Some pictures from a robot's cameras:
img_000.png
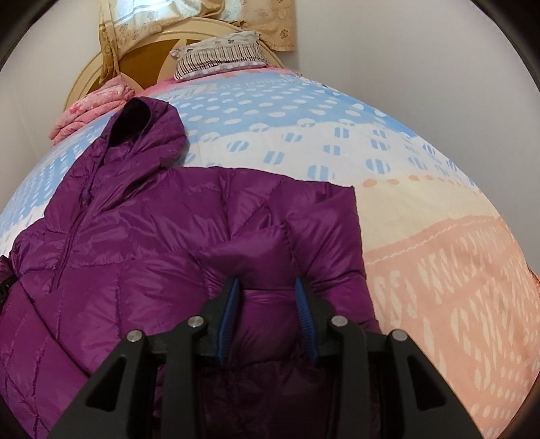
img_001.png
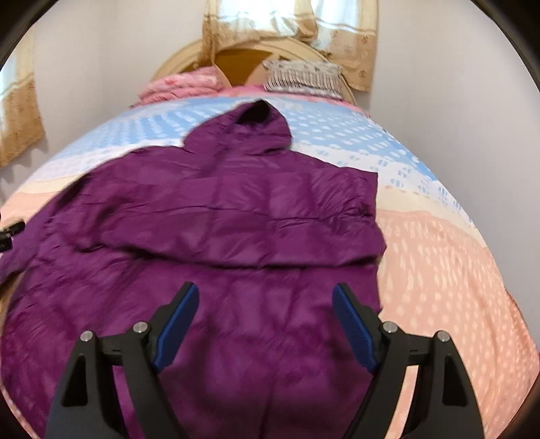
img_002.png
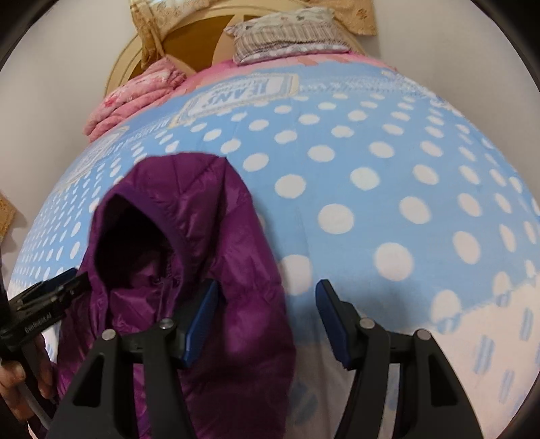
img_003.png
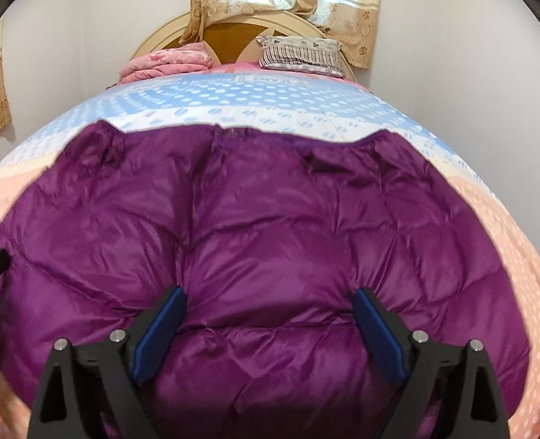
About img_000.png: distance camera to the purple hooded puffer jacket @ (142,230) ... 13.7 cm.
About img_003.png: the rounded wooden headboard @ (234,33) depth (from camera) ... 121.6 cm.
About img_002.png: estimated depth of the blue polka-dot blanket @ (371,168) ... 18.4 cm.
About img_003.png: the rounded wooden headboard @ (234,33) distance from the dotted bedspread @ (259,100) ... 127.5 cm.
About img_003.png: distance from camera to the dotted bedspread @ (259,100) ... 51.7 cm.
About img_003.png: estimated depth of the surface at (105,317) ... 8.8 cm.
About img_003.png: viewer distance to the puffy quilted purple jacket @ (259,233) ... 12.5 cm.
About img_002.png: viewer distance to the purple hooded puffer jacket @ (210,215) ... 12.7 cm.
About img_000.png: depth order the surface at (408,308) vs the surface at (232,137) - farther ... The surface at (232,137).
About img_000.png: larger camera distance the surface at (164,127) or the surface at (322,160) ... The surface at (164,127).
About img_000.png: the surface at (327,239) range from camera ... 10.8 cm.
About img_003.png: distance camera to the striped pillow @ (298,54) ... 117.5 cm.
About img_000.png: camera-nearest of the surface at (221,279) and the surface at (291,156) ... The surface at (221,279).
